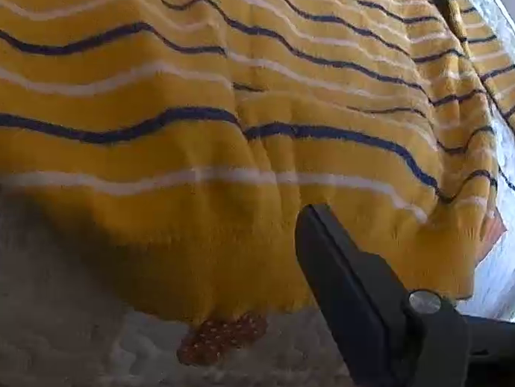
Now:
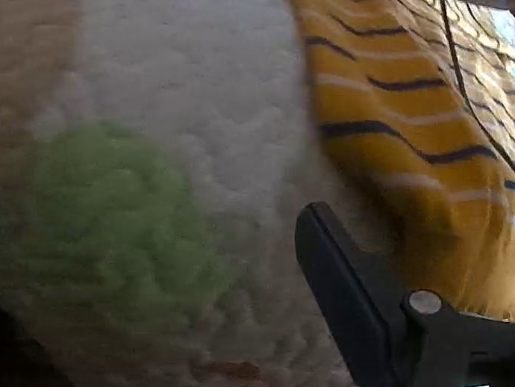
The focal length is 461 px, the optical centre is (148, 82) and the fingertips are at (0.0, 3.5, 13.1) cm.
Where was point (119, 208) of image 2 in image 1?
out of view
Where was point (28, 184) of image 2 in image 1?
out of view
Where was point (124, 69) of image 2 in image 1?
out of view
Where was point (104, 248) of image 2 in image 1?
out of view
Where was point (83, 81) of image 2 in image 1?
out of view
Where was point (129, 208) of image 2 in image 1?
out of view
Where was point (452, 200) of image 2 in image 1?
[115, 195]
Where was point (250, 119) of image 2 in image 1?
out of view
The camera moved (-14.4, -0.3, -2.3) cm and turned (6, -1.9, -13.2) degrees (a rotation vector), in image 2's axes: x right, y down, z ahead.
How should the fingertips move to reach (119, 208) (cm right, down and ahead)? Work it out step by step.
In image 1: out of view, so can't triangulate
Estimated depth ≈ 15.4 cm
Right of the camera = (x - centre x) * depth / focal length = (119 - 148) * 15.4 / 461 = -1.0 cm
Down from the camera = (y - centre y) * depth / focal length = (208 - 82) * 15.4 / 461 = 4.2 cm
From the fingertips = (right, down, depth) - fingertips = (-1.0, 4.2, 15.4) - (0.0, 3.5, 13.1) = (-1.0, 0.7, 2.3) cm
Between the fingers? no
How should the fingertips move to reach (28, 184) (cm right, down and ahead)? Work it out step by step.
In image 1: out of view, so can't triangulate
Estimated depth ≈ 15.2 cm
Right of the camera ≈ -4.1 cm
Down from the camera ≈ 3.5 cm
From the fingertips = (right, down, depth) - fingertips = (-4.1, 3.5, 15.2) - (0.0, 3.5, 13.1) = (-4.1, 0.0, 2.1) cm
Between the fingers? no
